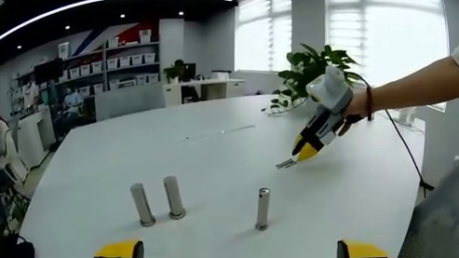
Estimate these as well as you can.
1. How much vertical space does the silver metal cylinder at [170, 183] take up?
about 6.4 cm
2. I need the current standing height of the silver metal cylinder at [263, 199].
about 6.2 cm
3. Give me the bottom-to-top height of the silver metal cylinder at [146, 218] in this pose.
about 6.4 cm
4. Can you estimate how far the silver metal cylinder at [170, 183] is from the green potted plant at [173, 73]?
about 336.4 cm
